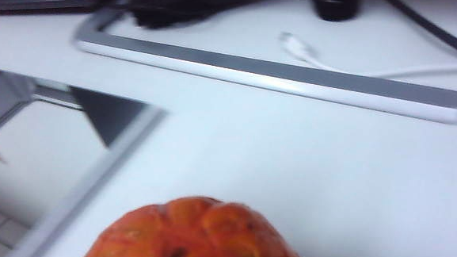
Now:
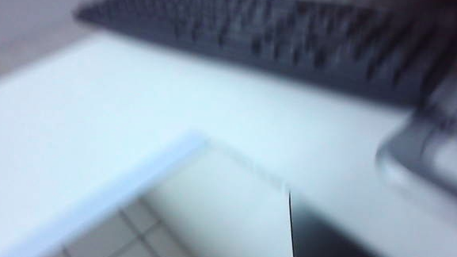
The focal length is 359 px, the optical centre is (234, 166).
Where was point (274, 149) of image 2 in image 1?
[1, 54]
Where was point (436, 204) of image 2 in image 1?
[101, 53]
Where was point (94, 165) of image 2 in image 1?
out of view
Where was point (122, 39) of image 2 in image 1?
out of view
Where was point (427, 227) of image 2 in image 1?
[92, 66]
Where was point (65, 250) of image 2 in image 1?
out of view
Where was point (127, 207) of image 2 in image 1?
out of view
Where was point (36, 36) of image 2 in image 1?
out of view
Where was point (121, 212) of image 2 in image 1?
out of view
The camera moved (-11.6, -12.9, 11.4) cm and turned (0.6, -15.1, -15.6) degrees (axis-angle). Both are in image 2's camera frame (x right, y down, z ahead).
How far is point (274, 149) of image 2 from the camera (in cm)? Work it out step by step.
Match in image 1: (1, 54)
Lens distortion: small
Corrected for the turn = (1, 54) rotated by (-0.6, 15.1, 15.6) degrees = (150, 30)
Disparity in x = 150 - 274 = -124 px
Pixels from centre = 150 - 234 = -84 px
Depth = (focal length * move right - pixels from centre * move ahead) / disparity = (359 * (-11.6) - (-84) * 11.4) / (-124) = (-4164.4 - (-957.6)) / (-124) = -3206.8 / (-124) = 25.9 cm
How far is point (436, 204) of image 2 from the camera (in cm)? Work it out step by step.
Match in image 1: (101, 53)
Lens distortion: small
Corrected for the turn = (101, 53) rotated by (-0.6, 15.1, 15.6) degrees = (233, 45)
Disparity in x = 233 - 436 = -203 px
Pixels from centre = 233 - 234 = -1 px
Depth = (focal length * move right - pixels from centre * move ahead) / disparity = (359 * (-11.6) - (-1) * 11.4) / (-203) = (-4164.4 - (-11.4)) / (-203) = -4153 / (-203) = 20.5 cm
